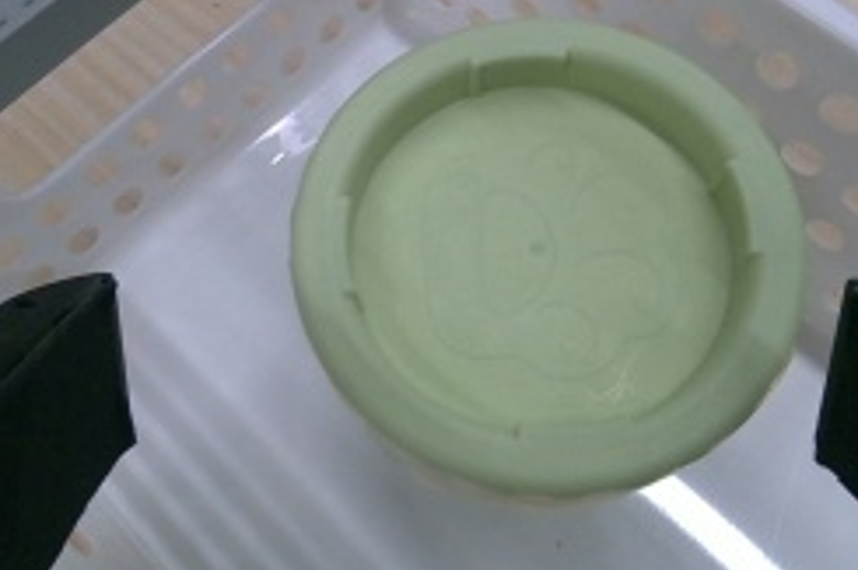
- Give your best guess for how wide the pale green round dish is. Measure in centimetres. Number only.
= 7.7
- If I'm looking through this camera, how far away is the pale green round dish (centimetres)? Number only.
= 12.7
